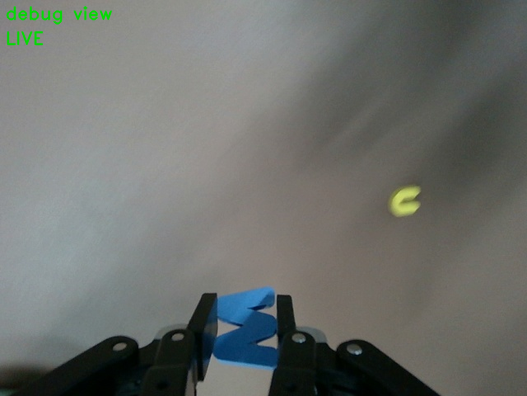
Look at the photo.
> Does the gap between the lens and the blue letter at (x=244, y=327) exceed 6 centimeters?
yes
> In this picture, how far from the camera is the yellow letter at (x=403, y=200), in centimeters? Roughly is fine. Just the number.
30
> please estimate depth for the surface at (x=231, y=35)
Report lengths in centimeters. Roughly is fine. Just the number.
25
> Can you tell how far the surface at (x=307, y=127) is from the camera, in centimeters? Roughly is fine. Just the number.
27
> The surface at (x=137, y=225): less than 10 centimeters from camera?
no
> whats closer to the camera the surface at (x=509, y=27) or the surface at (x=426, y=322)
surface at (x=509, y=27)
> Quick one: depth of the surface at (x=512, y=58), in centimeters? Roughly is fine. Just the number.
27
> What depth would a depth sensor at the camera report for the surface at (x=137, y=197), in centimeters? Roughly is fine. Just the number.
27
